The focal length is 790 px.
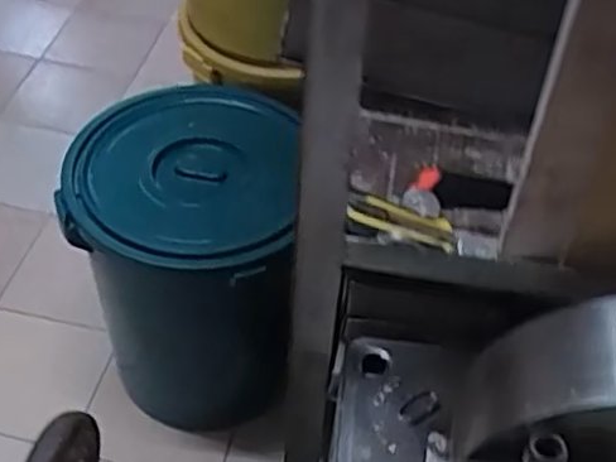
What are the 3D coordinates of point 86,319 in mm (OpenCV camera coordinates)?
(-477, 192, 1689)

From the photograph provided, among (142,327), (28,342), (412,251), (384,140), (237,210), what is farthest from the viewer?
(28,342)

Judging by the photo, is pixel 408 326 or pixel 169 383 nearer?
pixel 408 326

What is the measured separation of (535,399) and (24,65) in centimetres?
238.4

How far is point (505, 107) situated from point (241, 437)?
37.56 inches

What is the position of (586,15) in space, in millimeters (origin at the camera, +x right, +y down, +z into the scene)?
(175, -135, 502)

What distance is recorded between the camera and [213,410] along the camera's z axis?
63.33 inches

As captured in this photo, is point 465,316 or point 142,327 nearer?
point 465,316

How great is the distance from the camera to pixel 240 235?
1212 mm

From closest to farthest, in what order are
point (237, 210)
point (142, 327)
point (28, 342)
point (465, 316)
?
point (465, 316), point (237, 210), point (142, 327), point (28, 342)

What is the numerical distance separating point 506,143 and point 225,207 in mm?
615

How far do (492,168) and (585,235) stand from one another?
14.6cm

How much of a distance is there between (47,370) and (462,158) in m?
1.280

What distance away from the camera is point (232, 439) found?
154.0cm

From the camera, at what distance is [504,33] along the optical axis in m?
0.710

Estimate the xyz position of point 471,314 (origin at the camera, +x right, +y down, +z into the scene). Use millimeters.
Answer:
(223, 115, 1086)

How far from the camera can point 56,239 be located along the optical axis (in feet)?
5.822

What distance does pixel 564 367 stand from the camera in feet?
1.525

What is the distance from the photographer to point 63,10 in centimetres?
265.8

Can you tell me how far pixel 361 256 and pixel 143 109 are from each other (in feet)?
2.912

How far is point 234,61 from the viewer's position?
5.008ft

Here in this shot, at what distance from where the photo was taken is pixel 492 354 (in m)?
0.521

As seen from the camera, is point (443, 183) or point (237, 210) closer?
point (443, 183)
